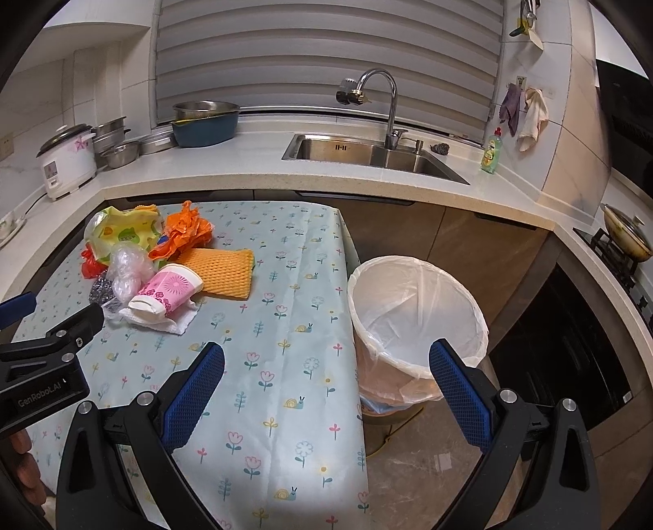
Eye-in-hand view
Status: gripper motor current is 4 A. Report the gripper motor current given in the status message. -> 4 A
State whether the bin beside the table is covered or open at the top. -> Open at the top
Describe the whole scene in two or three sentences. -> A robot's two black grippers with blue pads reach into a kitchen with a curved white counter, a sink and a stove. On the left, a table with a light blue patterned cloth holds crumpled plastic bags, a pink and white paper cup and a yellow cloth. A bin with a white liner stands to the right of the table.
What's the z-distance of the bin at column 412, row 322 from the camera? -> ~53.2 centimetres
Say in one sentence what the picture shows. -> The picture shows a pair of robot grippers in a kitchen, in front of a table with some litter on it and a lined waste bin.
